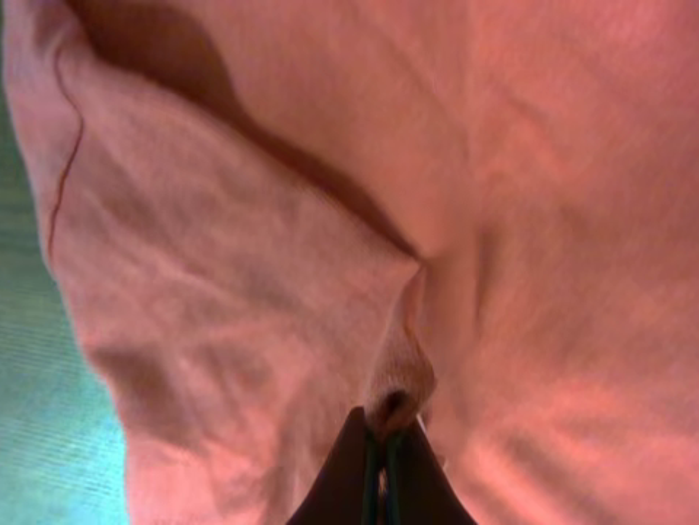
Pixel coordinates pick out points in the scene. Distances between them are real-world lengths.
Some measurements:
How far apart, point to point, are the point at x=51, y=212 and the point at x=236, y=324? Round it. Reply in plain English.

Taking depth into account, the point at x=51, y=212 and the point at x=236, y=324 are 6 cm apart.

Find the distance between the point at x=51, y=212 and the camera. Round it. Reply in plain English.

Measured from the camera, the point at x=51, y=212 is 13 cm away.

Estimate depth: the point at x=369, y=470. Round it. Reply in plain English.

The camera depth at the point at x=369, y=470 is 7 cm.

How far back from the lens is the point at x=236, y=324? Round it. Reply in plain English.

The camera sees the point at x=236, y=324 at a depth of 13 cm.

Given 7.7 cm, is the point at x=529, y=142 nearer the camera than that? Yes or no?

No.

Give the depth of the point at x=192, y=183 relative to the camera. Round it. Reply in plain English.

The point at x=192, y=183 lies at roughly 12 cm from the camera.

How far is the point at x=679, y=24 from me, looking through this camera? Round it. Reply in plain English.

The range from the camera to the point at x=679, y=24 is 9 cm.

